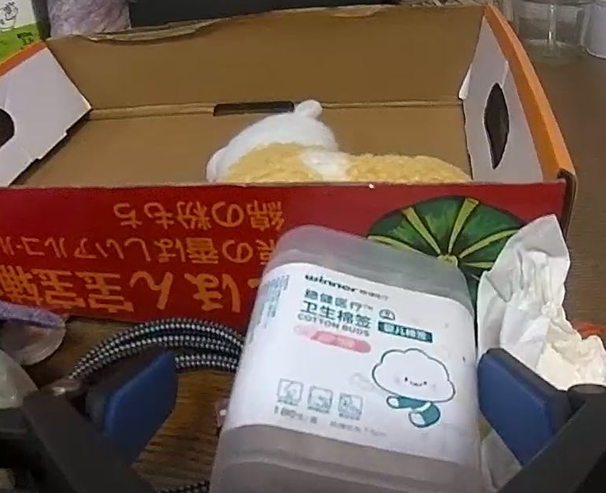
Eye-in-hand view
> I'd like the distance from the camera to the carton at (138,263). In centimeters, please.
approx. 20.6 cm
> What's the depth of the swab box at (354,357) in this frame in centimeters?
approx. 14.0 cm
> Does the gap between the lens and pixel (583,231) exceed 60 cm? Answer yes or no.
no
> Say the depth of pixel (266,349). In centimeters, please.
approx. 14.0 cm
